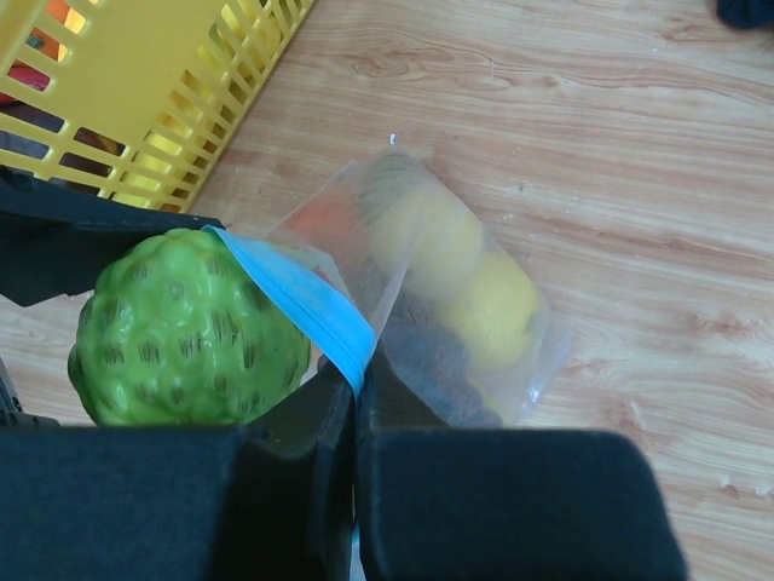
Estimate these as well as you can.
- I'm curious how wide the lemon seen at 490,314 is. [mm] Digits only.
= 65
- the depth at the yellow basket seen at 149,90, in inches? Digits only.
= 10.7
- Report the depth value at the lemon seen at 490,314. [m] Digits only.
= 0.360
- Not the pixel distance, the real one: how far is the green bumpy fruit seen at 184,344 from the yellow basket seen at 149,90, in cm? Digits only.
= 20.6
